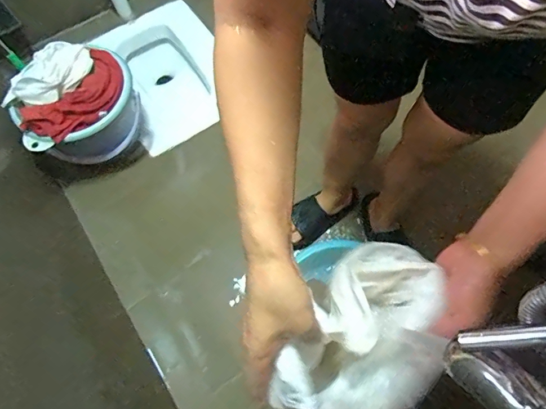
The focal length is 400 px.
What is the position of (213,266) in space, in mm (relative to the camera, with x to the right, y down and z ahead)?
(-165, 172, 1137)

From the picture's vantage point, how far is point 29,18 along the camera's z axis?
129.2 cm

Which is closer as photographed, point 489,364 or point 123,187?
point 489,364

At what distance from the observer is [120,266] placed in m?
1.248

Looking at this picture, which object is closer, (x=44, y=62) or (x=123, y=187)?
(x=44, y=62)

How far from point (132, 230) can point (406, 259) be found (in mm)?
1016

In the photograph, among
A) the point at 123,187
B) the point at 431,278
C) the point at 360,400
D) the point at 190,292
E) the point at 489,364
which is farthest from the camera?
the point at 123,187

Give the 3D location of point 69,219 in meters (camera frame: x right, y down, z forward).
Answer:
(-0.578, 0.041, 1.169)

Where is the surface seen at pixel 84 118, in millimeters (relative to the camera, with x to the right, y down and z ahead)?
(-473, -218, 1024)

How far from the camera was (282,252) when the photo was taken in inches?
12.99

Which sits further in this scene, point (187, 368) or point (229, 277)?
point (229, 277)

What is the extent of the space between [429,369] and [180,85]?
1.471m

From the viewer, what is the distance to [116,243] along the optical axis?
48.63 inches

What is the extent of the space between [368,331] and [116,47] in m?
1.420

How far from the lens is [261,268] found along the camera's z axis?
1.067ft

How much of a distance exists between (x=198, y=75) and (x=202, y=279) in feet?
2.948

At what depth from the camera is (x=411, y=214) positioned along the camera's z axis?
3.017ft

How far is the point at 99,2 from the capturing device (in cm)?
142.5

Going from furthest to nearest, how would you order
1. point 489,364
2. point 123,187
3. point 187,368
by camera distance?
1. point 123,187
2. point 187,368
3. point 489,364

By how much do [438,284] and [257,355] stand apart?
18.9cm

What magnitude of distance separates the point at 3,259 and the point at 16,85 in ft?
1.438

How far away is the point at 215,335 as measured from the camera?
104.8 cm

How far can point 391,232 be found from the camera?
3.199 ft
